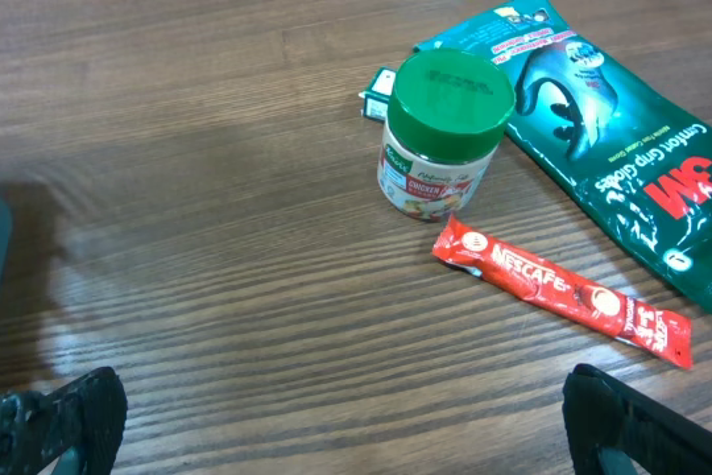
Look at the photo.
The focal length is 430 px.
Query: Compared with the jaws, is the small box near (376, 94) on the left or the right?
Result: Right, I think.
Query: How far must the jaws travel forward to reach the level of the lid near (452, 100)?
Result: 16.1 cm.
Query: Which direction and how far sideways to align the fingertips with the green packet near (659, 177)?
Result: Roughly 21.4 cm to the right.
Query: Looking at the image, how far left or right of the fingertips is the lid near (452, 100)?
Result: From here, 5.5 cm to the right.
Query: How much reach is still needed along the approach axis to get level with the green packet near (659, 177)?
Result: Approx. 20.9 cm.
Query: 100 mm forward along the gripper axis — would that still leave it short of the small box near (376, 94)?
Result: Yes.
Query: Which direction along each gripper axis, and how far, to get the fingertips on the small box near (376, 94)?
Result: Move the gripper 2.1 cm to the right, 3.0 cm up and 25.0 cm forward.
